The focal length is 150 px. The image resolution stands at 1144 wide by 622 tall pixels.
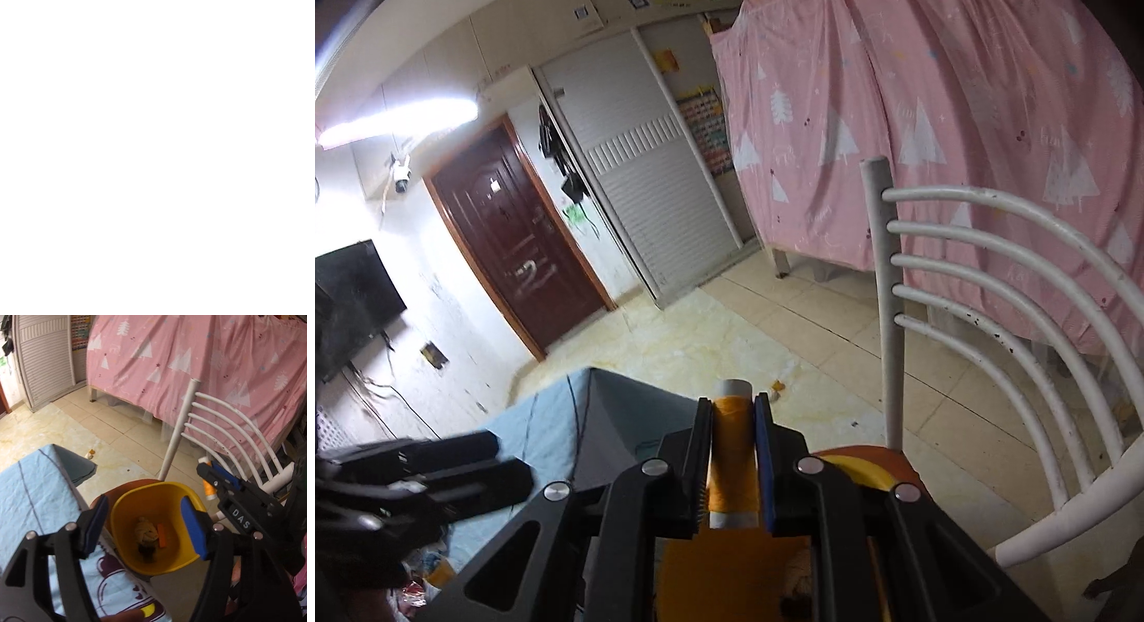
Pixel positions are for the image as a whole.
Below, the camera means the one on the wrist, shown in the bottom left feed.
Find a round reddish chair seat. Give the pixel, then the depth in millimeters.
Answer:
(116, 491), 557 millimeters

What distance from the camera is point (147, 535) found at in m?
0.465

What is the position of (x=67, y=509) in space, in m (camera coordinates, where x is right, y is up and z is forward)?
(-0.130, -0.063, 0.187)

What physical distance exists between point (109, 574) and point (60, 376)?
88.77 inches

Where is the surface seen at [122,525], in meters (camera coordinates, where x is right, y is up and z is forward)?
(-0.084, -0.158, 0.374)

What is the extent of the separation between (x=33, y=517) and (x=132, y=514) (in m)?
0.306

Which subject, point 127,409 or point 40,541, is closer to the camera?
point 40,541

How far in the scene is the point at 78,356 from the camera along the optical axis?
56.39 inches

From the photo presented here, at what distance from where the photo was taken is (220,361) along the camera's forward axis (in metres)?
0.755

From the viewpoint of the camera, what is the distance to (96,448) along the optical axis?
1.204 metres

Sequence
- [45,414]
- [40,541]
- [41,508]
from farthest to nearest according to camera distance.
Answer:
[45,414]
[41,508]
[40,541]

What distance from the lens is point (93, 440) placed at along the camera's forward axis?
4.100ft

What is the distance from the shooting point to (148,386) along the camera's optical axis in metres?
1.096

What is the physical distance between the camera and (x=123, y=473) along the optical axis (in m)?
1.112

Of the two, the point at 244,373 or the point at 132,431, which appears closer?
the point at 244,373

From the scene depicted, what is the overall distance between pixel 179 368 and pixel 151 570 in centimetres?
118.9

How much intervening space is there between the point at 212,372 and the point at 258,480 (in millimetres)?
902

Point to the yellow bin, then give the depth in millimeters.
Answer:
(119, 516), 337 millimeters

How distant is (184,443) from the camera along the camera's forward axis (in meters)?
1.341
